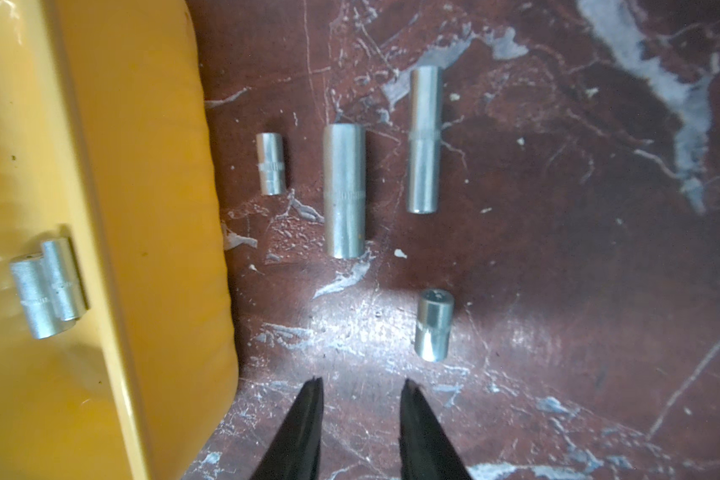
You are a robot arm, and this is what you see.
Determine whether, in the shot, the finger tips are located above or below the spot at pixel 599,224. The finger tips appear below the spot at pixel 599,224 in the shot.
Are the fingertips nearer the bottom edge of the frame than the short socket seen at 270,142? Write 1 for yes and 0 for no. 1.
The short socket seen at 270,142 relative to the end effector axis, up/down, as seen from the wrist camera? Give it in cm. 6.6 centimetres up.
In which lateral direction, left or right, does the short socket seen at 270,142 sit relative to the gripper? The short socket seen at 270,142? left.
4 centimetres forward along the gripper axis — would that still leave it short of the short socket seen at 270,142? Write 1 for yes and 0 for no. 1
